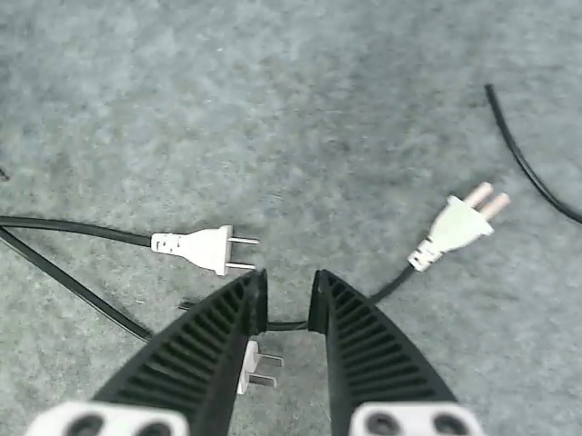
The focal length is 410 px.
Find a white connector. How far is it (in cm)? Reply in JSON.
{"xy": [459, 224], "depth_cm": 19.2}
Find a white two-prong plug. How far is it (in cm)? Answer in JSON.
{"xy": [253, 358], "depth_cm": 21.1}
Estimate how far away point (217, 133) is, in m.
0.208
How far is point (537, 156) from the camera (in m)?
0.205
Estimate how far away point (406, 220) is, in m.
0.208
